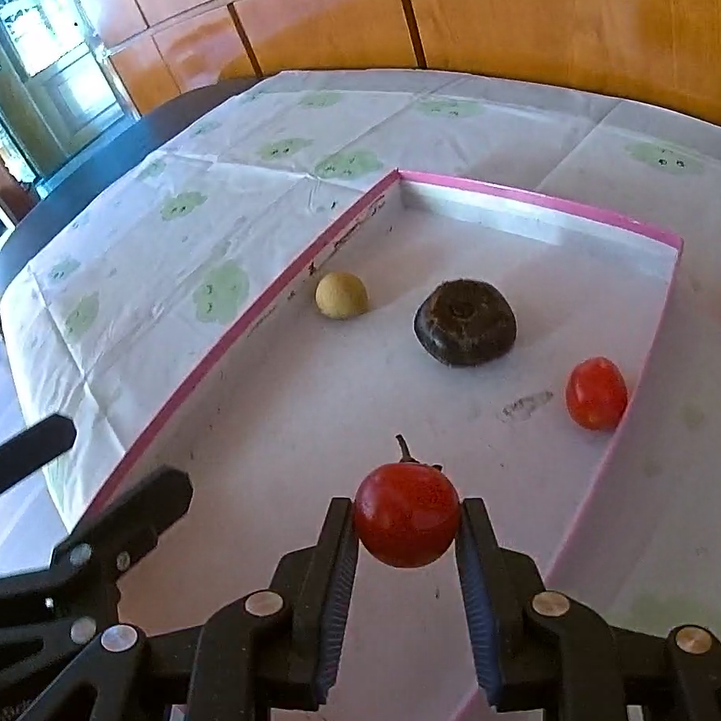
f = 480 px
**After a quarter turn counterclockwise, is the dark fruit @ <465, 322> below or above the red tomato @ <596, 393>?**
Below.

**To move the view from the small yellow fruit @ <339, 294> over to the red tomato @ <596, 393>, should the camera pan left or right?**
Right.

**If the dark fruit @ <465, 322> were shoved straight away from the small yellow fruit @ <339, 294>, which way would it slide in the camera's view, left or right?**
Right.

**If a level laser beam moves downward across the image from its top, which of the small yellow fruit @ <339, 294> or the red fruit @ <405, 502> does it cross first?**
The small yellow fruit.

